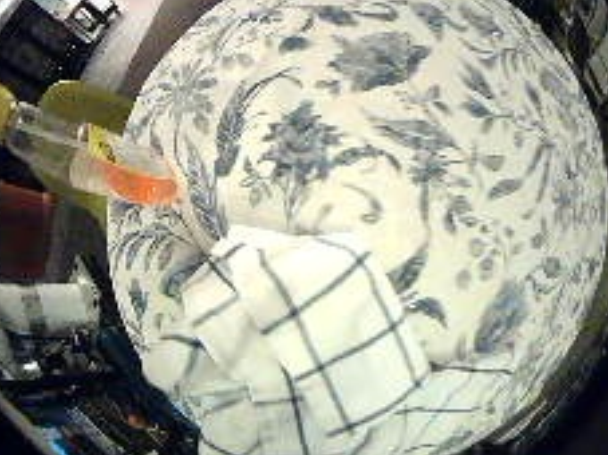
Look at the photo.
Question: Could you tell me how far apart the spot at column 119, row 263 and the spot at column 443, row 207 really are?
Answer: Roughly 36.7 cm

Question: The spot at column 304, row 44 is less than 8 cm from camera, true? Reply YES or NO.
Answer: NO

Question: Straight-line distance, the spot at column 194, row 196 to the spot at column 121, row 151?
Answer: Roughly 8.5 cm

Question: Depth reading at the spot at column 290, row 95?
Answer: Roughly 17.1 cm

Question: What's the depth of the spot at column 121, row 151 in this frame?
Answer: Roughly 13.1 cm

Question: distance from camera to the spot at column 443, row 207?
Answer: Roughly 16.0 cm

